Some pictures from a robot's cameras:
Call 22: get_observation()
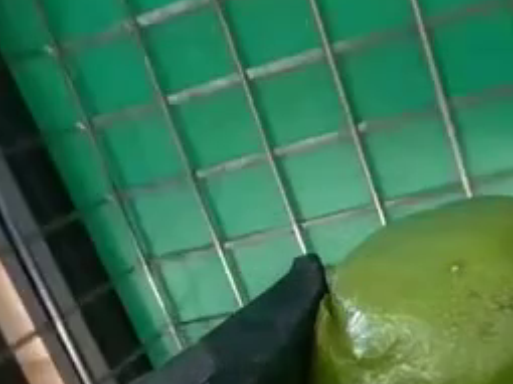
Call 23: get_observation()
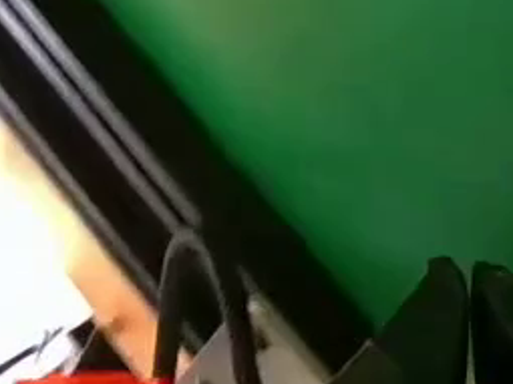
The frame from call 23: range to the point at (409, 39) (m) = 0.14
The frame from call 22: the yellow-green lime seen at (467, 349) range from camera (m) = 0.07
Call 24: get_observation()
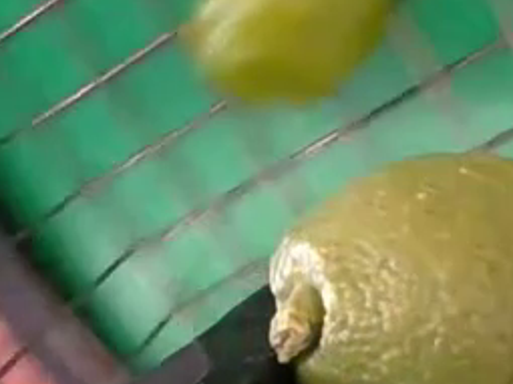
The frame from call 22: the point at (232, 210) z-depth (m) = 0.23
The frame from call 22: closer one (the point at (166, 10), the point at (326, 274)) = point at (326, 274)
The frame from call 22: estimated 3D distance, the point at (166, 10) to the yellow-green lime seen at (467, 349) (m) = 0.17
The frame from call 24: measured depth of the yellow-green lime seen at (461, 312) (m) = 0.07
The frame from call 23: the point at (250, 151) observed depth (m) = 0.20
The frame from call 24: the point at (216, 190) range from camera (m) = 0.22
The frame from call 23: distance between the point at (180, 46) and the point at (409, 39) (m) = 0.08
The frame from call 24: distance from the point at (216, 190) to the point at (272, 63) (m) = 0.08
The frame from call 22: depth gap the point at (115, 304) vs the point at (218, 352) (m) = 0.18
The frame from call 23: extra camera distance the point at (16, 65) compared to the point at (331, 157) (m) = 0.09
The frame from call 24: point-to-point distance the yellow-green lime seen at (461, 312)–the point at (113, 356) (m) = 0.21
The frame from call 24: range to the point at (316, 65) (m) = 0.15
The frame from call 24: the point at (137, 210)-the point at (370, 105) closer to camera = point at (370, 105)
